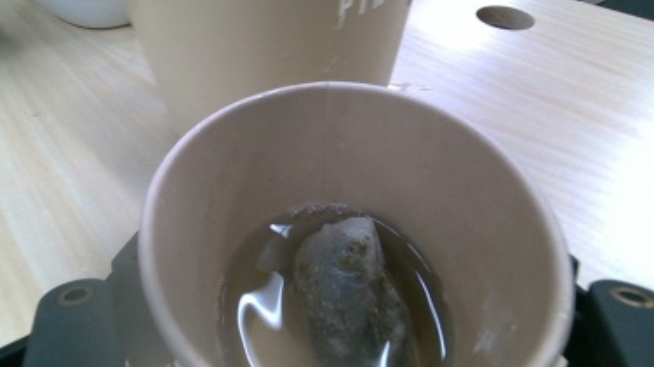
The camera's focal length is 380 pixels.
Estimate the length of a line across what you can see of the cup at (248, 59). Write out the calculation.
True size ~ 12.3 cm
Opposite edges: (148, 59), (393, 59)
Apparent size = 393 - 148 = 245 px
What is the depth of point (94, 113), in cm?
25.4
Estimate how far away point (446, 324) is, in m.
0.11
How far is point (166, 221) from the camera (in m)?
0.08
